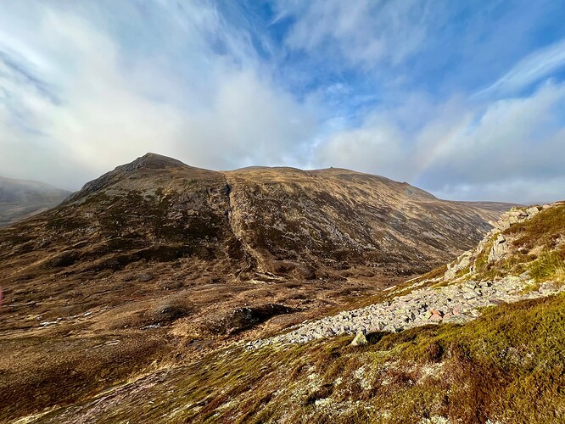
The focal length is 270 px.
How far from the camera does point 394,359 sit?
42.9 ft

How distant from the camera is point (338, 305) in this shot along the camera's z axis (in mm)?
59531

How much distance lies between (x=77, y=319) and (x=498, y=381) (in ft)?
236

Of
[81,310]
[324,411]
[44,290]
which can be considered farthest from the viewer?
[44,290]

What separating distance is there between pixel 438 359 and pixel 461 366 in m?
1.28

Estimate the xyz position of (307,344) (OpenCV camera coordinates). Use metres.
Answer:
(2.08, 11.04, 22.08)

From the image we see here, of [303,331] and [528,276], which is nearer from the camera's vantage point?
[528,276]

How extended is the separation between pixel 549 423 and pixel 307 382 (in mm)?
10158

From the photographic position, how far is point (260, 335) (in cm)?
4150

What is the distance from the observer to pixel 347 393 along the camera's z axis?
471 inches

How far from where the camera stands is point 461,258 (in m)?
39.5

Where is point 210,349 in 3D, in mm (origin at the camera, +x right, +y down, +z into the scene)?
(-10014, 19258, 37094)

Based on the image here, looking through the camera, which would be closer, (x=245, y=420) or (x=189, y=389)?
(x=245, y=420)

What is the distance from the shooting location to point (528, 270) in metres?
20.8

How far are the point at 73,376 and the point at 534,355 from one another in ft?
138

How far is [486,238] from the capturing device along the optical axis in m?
36.6

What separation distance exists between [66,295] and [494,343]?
95.0 meters

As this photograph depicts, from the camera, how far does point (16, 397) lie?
89.5 feet

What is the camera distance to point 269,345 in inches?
1112

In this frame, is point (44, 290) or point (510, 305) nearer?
point (510, 305)

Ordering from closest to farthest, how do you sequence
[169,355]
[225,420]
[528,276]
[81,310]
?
[225,420] → [528,276] → [169,355] → [81,310]

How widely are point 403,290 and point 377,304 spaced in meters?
13.0

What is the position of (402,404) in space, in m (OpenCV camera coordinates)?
(4.47, 7.16, 9.89)
